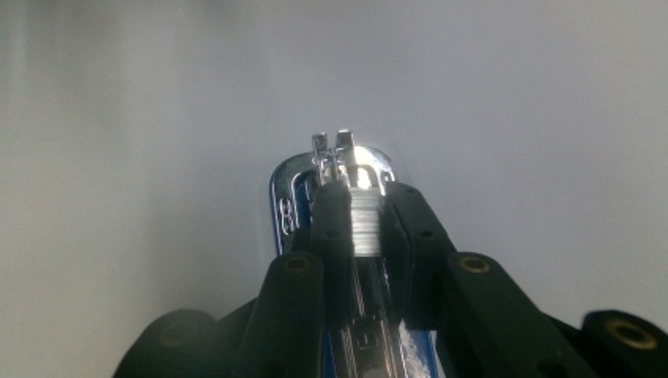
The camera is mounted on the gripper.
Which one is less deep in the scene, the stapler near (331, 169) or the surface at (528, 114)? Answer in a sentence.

The stapler near (331, 169) is the nearer one.

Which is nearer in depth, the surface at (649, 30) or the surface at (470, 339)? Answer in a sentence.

The surface at (470, 339) is closer to the camera.

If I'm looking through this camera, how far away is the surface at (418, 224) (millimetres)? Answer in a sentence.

I'd estimate 80 millimeters.

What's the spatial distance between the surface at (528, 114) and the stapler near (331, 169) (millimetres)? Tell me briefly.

Around 123 millimeters, point to point.

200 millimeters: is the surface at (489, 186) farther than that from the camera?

no

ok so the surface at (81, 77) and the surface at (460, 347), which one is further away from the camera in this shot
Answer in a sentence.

I think the surface at (81, 77).

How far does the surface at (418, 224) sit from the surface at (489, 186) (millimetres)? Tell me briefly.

Somewhere around 99 millimeters.

